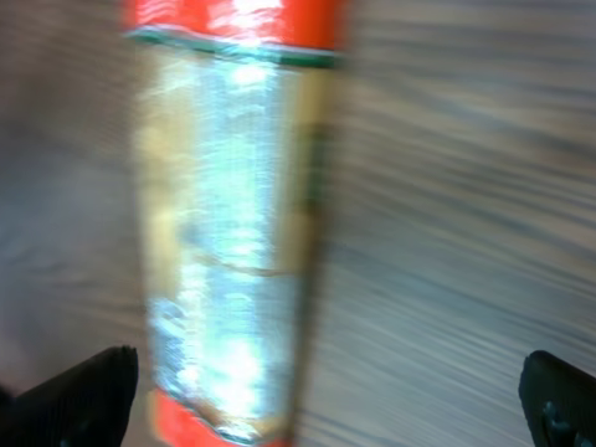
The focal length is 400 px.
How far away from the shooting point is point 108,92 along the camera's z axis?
0.212 metres

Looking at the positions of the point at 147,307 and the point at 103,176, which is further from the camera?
the point at 147,307

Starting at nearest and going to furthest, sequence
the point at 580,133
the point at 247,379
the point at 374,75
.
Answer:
the point at 580,133, the point at 374,75, the point at 247,379

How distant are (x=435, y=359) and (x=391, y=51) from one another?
125mm

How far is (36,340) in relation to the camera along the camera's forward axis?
35.2 centimetres

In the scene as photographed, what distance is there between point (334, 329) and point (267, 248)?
61 mm

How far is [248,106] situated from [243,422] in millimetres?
150

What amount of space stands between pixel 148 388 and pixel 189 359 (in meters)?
0.117

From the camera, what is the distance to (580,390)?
0.069 meters

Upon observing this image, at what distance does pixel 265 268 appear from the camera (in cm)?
15.9

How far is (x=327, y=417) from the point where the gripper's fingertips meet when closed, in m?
0.136

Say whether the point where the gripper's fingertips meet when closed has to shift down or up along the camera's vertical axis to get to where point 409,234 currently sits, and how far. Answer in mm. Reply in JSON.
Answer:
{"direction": "up", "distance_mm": 30}

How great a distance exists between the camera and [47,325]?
13.13 inches

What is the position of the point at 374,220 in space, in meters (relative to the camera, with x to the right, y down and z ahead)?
(0.031, -0.001, 0.161)

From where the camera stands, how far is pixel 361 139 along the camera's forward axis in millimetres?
152

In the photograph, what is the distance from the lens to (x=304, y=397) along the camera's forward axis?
8.47 inches

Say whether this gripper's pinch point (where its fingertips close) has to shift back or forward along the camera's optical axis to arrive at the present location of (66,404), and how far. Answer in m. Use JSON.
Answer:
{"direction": "back", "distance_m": 0.020}

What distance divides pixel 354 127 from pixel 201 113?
0.056m

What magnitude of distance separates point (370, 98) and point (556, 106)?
61 millimetres

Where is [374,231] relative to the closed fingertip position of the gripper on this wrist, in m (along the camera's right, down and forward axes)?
(0.024, -0.031, 0.068)

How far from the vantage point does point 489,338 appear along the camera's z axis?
0.501ft

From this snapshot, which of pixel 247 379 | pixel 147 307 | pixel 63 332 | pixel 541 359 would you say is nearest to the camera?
pixel 541 359

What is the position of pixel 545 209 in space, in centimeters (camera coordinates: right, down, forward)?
(8.3, -0.5, 12.8)

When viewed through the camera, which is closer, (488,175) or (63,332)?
(488,175)

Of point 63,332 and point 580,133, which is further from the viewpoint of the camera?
point 63,332

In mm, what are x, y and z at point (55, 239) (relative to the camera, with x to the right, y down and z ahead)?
(-163, 10, 283)

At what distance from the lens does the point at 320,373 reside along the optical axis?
203 mm
